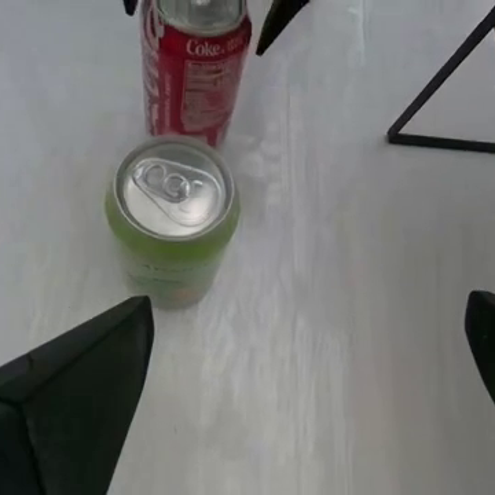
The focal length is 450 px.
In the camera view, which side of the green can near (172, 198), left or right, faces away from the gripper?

left

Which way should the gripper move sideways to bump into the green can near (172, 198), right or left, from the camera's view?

left

